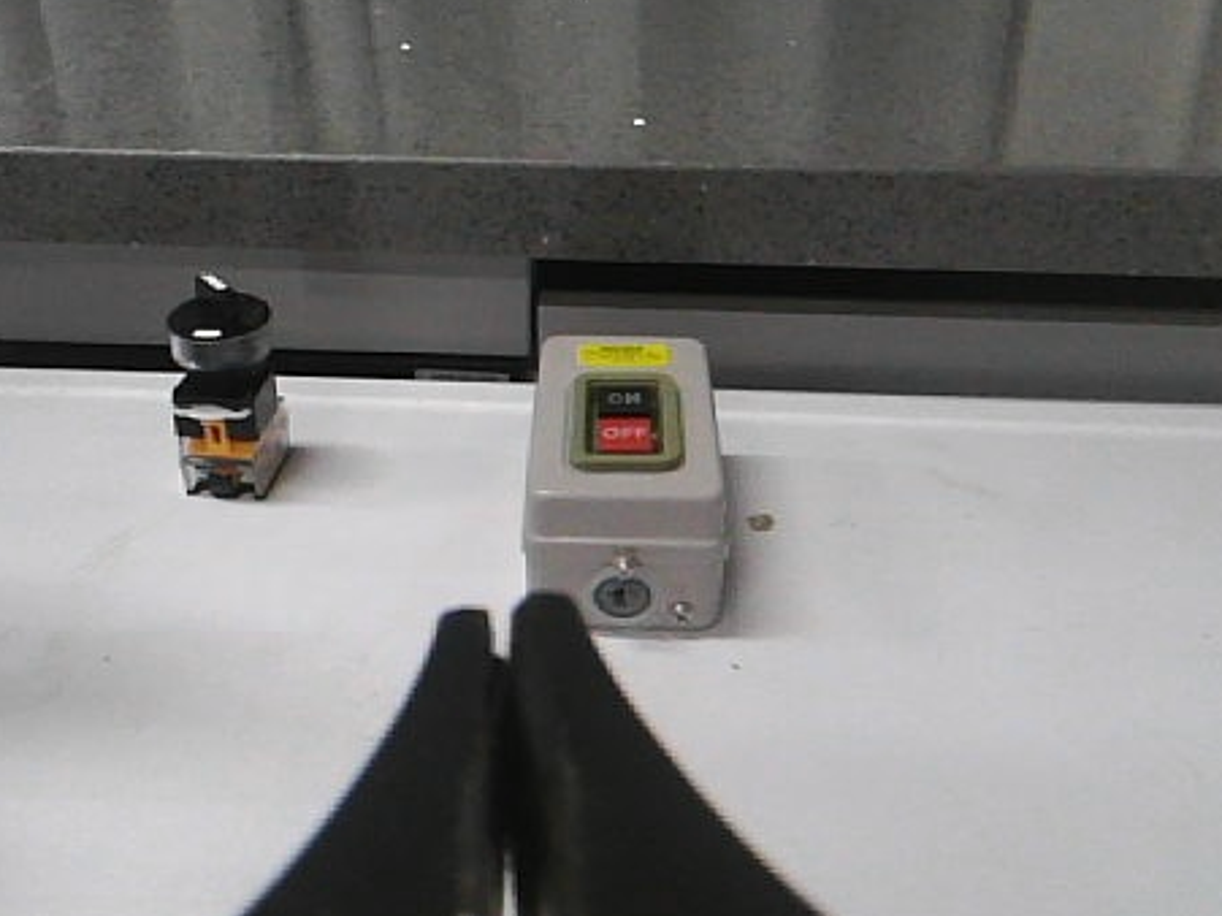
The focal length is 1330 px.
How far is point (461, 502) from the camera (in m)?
0.464
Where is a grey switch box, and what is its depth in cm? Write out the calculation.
Position in the image: (627, 486)
Endpoints: (527, 483), (722, 483)
Span in the image = 722 − 527 = 195 px
True span ≈ 5.6 cm
Distance = focal length × true span / span in the image = 1330 × 5.6 / 195 = 38.2 cm
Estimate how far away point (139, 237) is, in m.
0.516
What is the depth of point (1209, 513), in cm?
44.9
